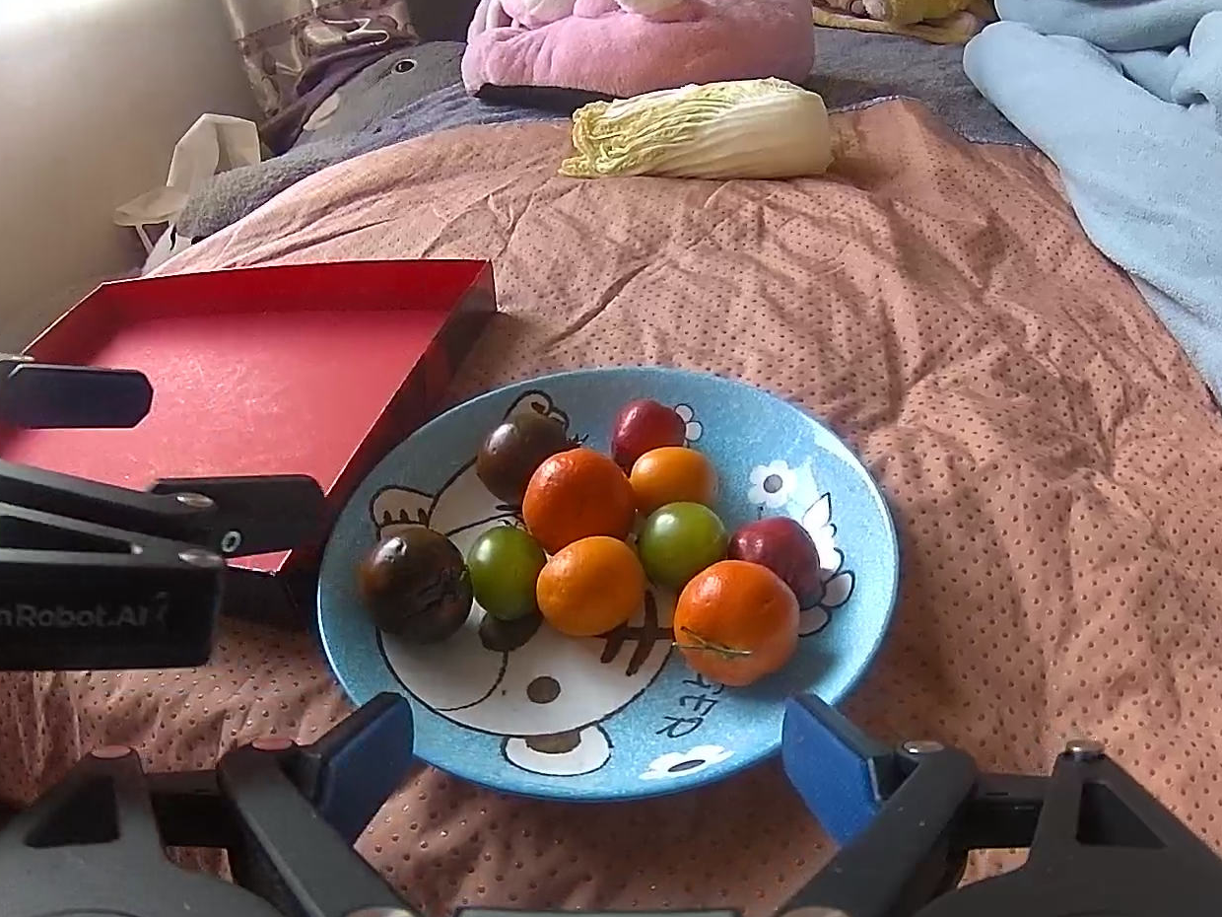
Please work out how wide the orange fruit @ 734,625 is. 3.8 cm.
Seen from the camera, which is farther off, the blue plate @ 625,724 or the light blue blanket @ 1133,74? The light blue blanket.
